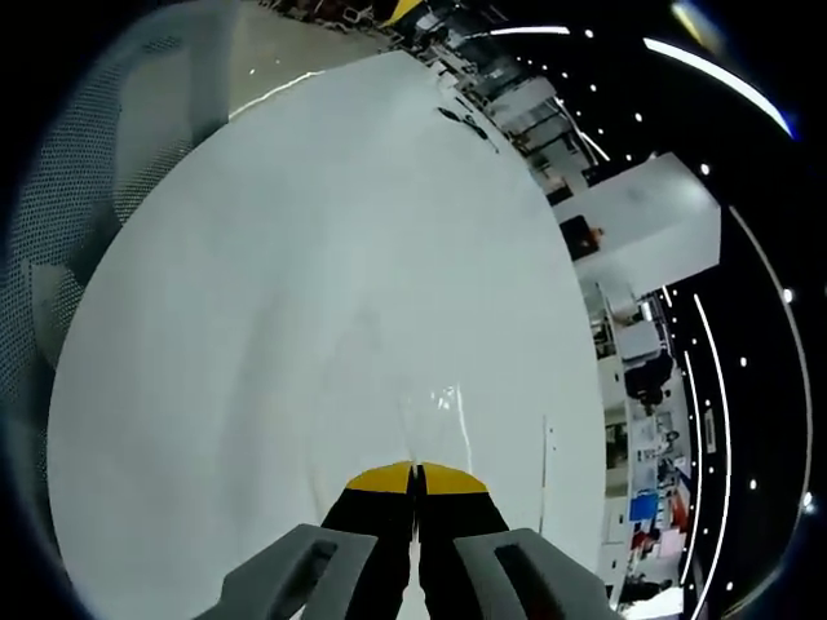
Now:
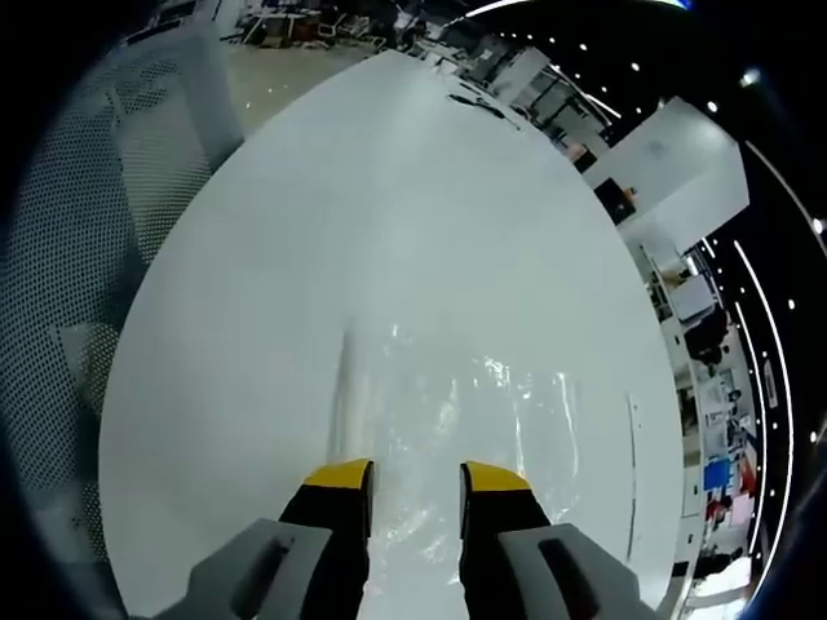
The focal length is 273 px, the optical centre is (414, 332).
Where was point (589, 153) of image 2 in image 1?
[567, 188]
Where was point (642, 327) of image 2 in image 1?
[575, 358]
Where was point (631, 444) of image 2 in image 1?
[542, 465]
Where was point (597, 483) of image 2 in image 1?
[498, 494]
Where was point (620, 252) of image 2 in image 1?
[572, 287]
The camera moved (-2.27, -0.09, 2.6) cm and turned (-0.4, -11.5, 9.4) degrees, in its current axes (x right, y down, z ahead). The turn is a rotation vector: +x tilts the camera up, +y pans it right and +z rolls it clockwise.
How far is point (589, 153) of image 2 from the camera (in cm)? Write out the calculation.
Match in image 1: (567, 188)
Lens distortion: too large to triangulate
Depth ≈ 225.0 cm
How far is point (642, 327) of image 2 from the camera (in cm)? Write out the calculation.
Match in image 1: (575, 358)
Lens distortion: too large to triangulate
Depth ≈ 51.1 cm
